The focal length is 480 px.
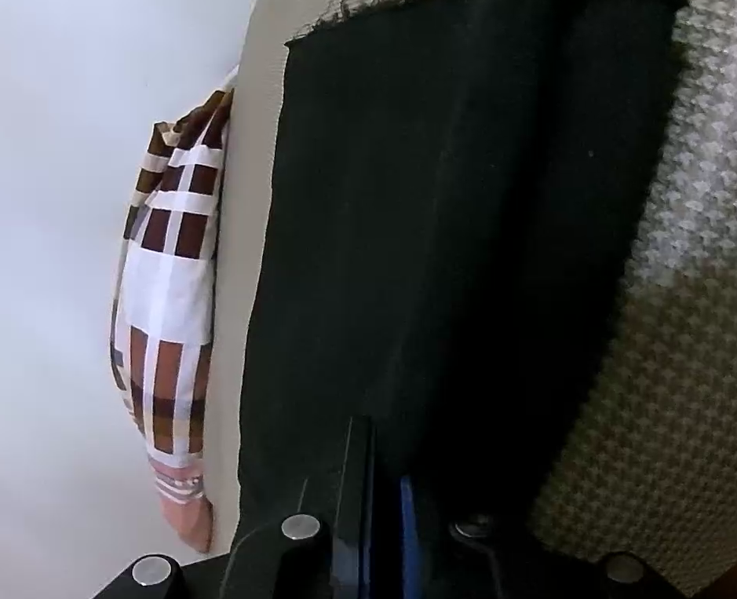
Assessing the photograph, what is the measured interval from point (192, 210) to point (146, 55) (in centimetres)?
26.0

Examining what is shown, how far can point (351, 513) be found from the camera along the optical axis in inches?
3.06

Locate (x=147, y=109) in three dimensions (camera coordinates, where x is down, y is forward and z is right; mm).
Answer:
(-260, 575, -303)

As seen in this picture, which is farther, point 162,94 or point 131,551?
point 131,551

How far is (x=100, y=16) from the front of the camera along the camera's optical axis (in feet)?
1.626

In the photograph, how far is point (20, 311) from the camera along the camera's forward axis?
0.617 metres

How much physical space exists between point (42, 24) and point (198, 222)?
1.299 ft

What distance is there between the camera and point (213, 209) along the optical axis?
50.6 centimetres

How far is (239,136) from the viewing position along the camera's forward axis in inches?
17.00

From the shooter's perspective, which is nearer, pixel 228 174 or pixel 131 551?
pixel 228 174

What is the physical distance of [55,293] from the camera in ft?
2.072

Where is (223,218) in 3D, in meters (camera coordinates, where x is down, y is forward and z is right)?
(-0.088, 0.505, -0.158)

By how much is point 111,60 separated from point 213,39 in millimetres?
145

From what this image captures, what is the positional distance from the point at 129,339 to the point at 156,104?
31.8 centimetres

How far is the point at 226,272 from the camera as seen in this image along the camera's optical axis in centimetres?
46.1

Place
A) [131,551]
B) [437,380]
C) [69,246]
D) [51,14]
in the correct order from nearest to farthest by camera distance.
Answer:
[437,380] → [51,14] → [69,246] → [131,551]

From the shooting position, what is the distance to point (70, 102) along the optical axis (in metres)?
0.533
